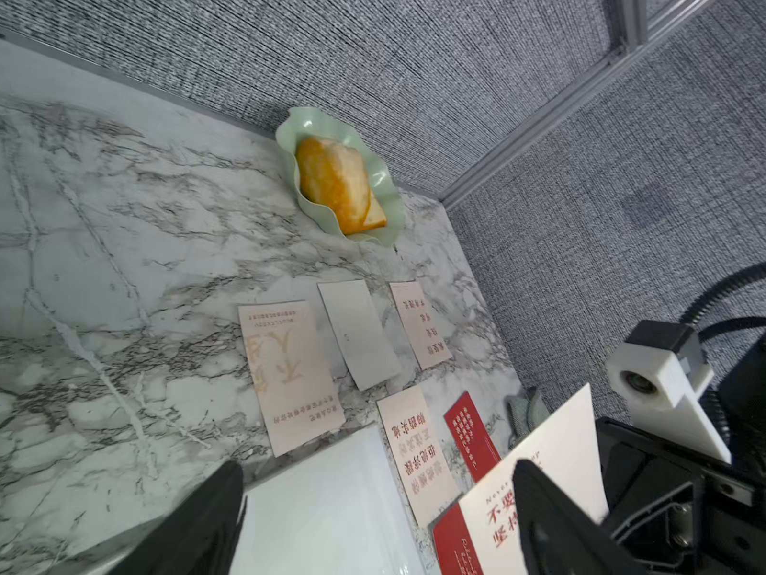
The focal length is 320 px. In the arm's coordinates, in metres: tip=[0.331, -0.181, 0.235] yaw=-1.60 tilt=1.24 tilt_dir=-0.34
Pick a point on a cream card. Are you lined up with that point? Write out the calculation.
Cream card: pixel (290, 372)
Where the gripper would land if lowered vertically: (165, 520)
Error right in the image ≈ 0.077 m
Error up in the image ≈ 0.126 m
Image right, in the arm's axes = (cos(yaw), sin(yaw)) = (cos(-1.60), sin(-1.60)) = (-0.029, -1.000)
Image up, in the arm's axes = (-sin(yaw), cos(yaw)) = (1.000, -0.029)
Move = error right * image right + error up * image up = 0.077 * (-0.029, -1.000) + 0.126 * (1.000, -0.029) = (0.124, -0.081) m
Goal = tip + move = (0.331, -0.181) + (0.124, -0.081) = (0.455, -0.262) m
Distance to move = sqrt(0.124^2 + (-0.081)^2) = 0.148 m
Lined up (within 0.02 m)? 0.148 >= 0.02, so no
